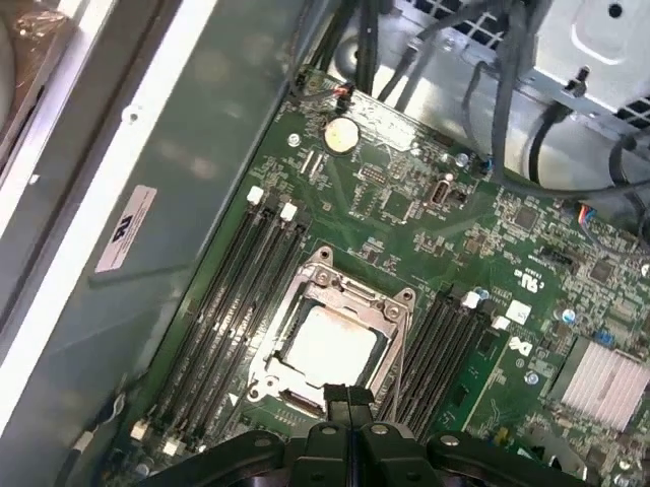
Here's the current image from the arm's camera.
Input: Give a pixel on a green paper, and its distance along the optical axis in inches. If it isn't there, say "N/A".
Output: N/A
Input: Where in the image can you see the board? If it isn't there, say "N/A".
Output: 476,245
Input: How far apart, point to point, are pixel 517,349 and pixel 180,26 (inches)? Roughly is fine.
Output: Approx. 10 inches.
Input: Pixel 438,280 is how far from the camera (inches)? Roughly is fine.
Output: Approx. 10 inches.
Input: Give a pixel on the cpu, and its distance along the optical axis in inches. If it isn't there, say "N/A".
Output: 330,339, 9 inches
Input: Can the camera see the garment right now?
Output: No.
